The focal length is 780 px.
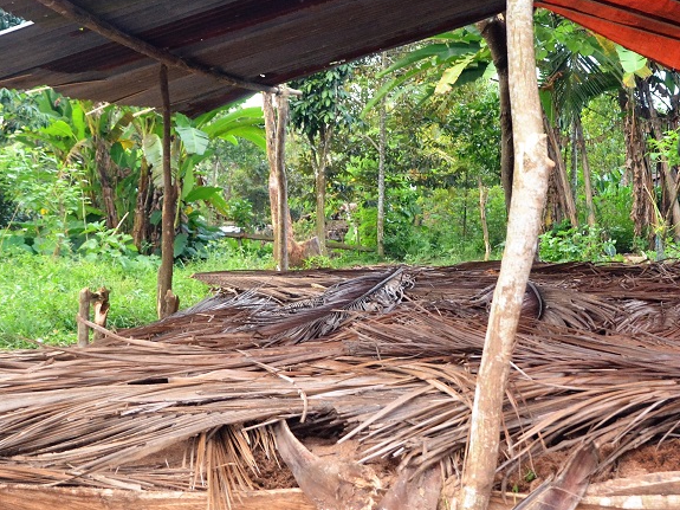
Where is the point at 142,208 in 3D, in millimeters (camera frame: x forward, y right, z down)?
(11153, -2680, -640)

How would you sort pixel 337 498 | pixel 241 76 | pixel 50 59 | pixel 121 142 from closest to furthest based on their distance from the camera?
pixel 337 498 → pixel 50 59 → pixel 241 76 → pixel 121 142

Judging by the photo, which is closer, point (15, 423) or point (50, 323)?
point (15, 423)

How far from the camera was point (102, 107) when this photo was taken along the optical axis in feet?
32.5

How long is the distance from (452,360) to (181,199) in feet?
25.9

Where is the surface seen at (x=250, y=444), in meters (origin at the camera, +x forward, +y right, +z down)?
(2.51, -0.27, 0.59)

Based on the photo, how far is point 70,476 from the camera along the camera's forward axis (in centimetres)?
249

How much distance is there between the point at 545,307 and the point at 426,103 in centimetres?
853

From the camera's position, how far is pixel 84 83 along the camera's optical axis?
4.80 meters

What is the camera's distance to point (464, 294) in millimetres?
4212

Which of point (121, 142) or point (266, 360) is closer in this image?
point (266, 360)

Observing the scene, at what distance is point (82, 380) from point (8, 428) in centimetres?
34

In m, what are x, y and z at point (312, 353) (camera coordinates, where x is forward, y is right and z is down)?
(3.10, -0.10, 0.38)

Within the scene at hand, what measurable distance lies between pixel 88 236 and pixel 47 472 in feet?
26.1

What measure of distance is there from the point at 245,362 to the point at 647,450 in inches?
58.1

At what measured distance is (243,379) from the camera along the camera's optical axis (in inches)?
111

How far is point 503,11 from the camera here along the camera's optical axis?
177 inches

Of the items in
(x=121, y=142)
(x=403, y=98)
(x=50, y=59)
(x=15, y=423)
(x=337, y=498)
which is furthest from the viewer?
(x=403, y=98)

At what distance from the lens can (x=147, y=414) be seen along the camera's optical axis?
8.63ft

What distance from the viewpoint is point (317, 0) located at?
12.0 ft

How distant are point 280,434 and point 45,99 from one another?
30.8 ft

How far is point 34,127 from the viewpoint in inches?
473

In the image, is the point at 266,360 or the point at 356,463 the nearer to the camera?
the point at 356,463
